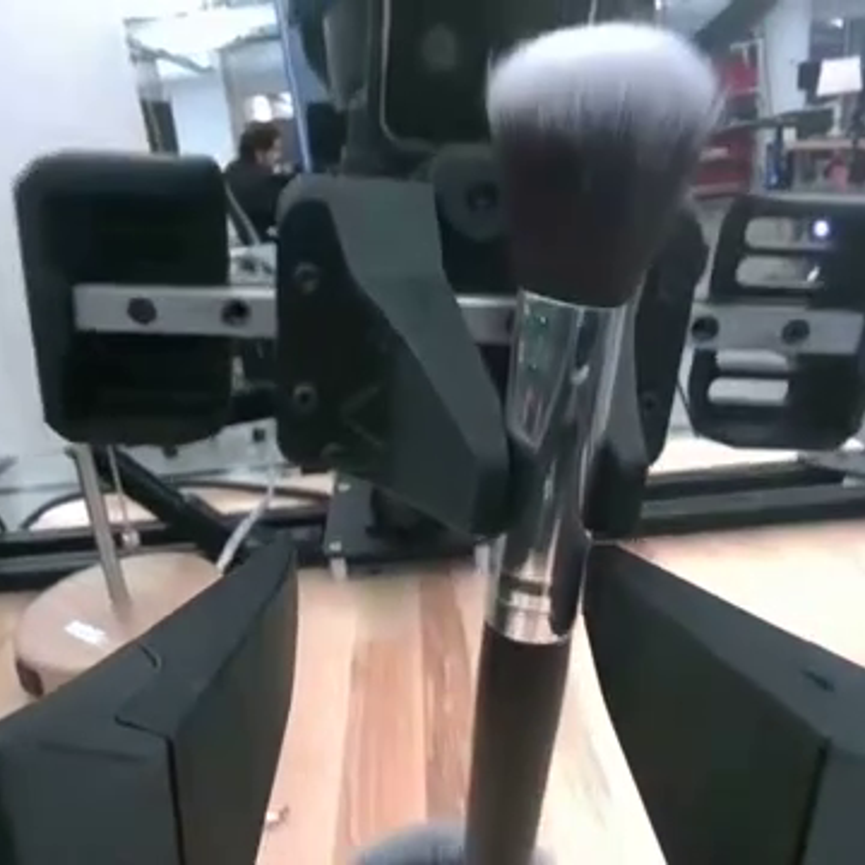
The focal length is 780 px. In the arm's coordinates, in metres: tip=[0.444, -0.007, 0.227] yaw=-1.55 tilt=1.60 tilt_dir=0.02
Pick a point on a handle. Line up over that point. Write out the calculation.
Handle: pixel (522, 719)
Going straight down, the gripper lands at: (443, 569)
Gap right in the picture ≈ 0.010 m
Gap up in the picture ≈ -0.005 m
Picture right, in the arm's axes = (cos(yaw), sin(yaw)) = (cos(-1.55), sin(-1.55)) = (0.021, -1.000)
Picture up, in the arm's axes = (-sin(yaw), cos(yaw)) = (1.000, 0.021)
Move = gap right × picture right + gap up × picture up = 0.010 × (0.021, -1.000) + (-0.005) × (1.000, 0.021) = (-0.005, -0.010) m
Goal = tip + move = (0.444, -0.007) + (-0.005, -0.010) = (0.439, -0.017) m
Distance to move = √((-0.005)² + (-0.010)²) = 0.011 m
Lined up before moving (within 0.02 m)? 0.011 < 0.02, so yes
